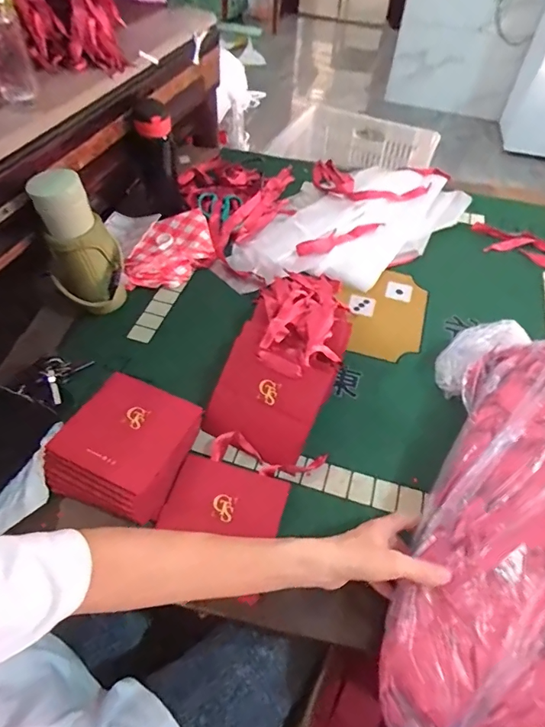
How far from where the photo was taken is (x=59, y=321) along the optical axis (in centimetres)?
72.8

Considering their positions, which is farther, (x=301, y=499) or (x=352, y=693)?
(x=352, y=693)

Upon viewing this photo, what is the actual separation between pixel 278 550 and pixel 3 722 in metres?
0.317

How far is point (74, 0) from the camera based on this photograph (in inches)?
24.62

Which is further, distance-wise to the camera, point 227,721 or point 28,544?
point 227,721

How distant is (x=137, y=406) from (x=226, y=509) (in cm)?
17.9

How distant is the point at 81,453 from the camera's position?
1.806ft

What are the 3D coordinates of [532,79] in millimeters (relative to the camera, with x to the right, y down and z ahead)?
(1105, -1205, 1892)

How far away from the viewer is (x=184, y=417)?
1.936 feet

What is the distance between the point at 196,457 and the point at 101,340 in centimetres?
29.4

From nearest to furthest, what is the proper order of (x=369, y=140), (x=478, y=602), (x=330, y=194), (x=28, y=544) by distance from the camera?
(x=28, y=544)
(x=478, y=602)
(x=330, y=194)
(x=369, y=140)

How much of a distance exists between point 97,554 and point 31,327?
46.3cm

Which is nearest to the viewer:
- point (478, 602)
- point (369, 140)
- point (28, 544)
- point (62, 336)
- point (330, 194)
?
point (28, 544)

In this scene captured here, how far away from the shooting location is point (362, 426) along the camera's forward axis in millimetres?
642

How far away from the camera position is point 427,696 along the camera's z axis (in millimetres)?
393

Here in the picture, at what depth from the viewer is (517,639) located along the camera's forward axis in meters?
0.386

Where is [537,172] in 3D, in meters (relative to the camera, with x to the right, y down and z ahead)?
(1.180, -0.851, 1.981)

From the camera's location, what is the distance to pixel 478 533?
17.36 inches

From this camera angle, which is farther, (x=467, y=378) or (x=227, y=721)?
(x=467, y=378)

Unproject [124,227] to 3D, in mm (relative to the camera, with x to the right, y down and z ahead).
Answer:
(-295, -272, 888)

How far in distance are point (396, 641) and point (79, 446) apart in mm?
414

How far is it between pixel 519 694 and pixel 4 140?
85.3 centimetres

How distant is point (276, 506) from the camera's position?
1.766ft
